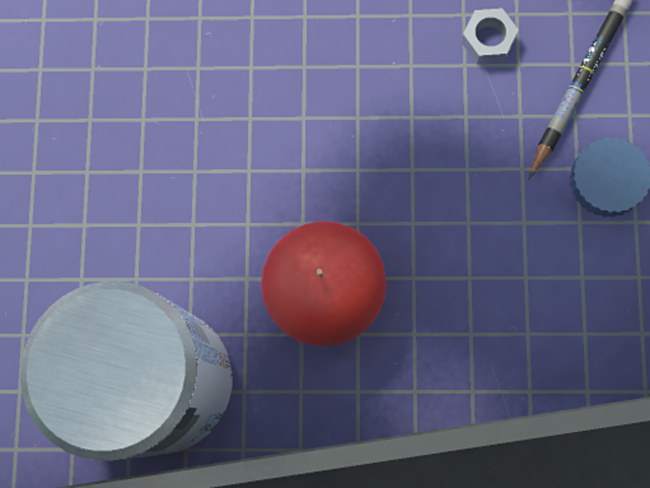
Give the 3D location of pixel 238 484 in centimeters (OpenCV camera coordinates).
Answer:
(-4.4, 12.1, 51.1)

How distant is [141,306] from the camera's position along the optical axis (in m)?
0.421

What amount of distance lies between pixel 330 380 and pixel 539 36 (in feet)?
0.719

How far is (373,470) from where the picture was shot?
508 mm

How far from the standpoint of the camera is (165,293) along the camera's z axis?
0.533 meters

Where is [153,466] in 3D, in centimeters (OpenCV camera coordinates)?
(-8.8, 11.4, 51.8)

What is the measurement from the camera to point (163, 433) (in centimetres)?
41.4

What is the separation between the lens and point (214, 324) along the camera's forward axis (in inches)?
20.83

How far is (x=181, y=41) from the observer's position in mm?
559

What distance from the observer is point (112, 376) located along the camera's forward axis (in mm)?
416

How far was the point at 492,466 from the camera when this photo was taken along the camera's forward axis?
19.90 inches

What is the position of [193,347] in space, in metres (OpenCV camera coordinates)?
(-0.054, 0.043, 0.421)

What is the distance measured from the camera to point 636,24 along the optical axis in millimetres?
546

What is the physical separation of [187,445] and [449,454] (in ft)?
0.430
